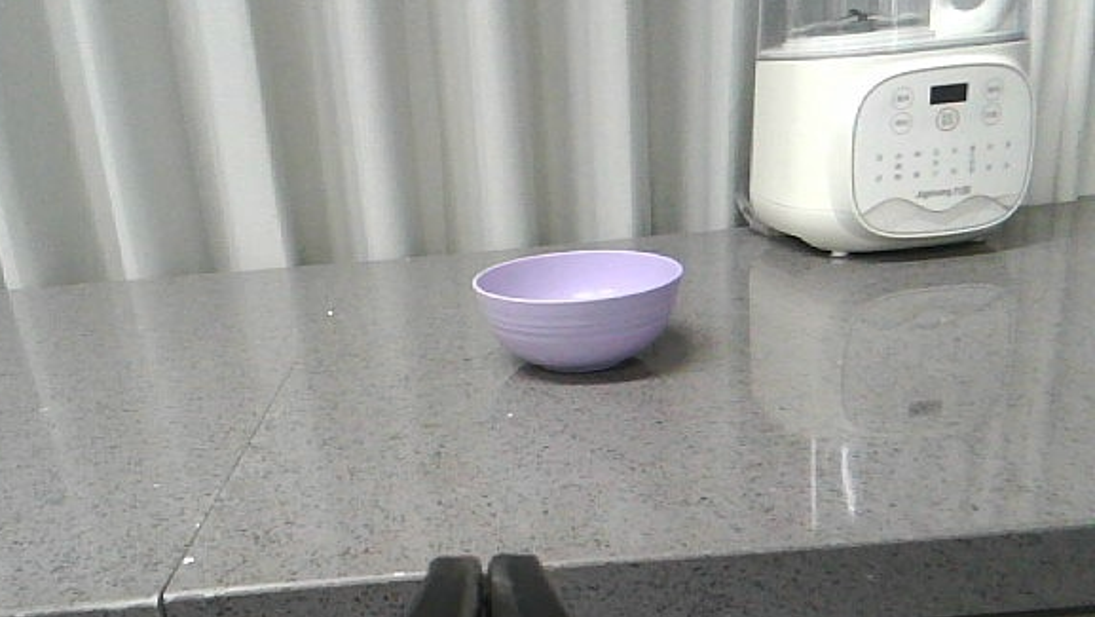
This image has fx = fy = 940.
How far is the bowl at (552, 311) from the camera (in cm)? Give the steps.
Actual size ~ 11.6 cm
Endpoints: (482, 311), (670, 311)
Size in pixels = 670 - 482 = 188 px
Distance = focal length * actual size / size in pixels = 940 * 11.6 / 188 = 58.0 cm
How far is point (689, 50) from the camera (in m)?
0.971
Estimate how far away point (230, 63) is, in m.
0.934
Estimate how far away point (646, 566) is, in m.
0.391
